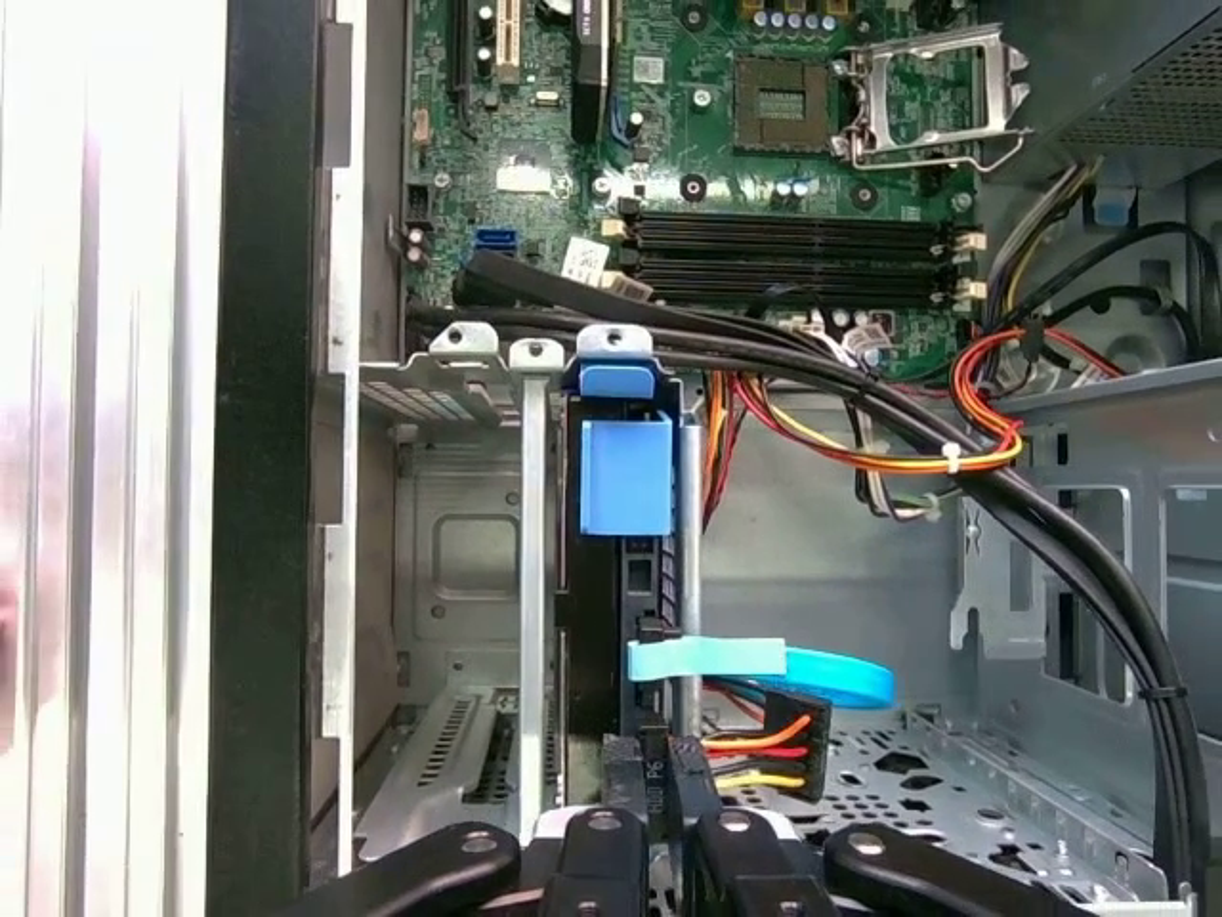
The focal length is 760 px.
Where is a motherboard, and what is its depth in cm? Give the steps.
Location: (663, 134)
Edge pixels: (405, 189), (974, 189)
Size in pixels = 974 - 405 = 569 px
Physical size: about 24.5 cm
Distance = focal length * physical size / size in pixels = 760 * 24.5 / 569 = 32.7 cm
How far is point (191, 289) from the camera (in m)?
0.32
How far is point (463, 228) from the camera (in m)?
0.31
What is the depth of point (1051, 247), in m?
0.34
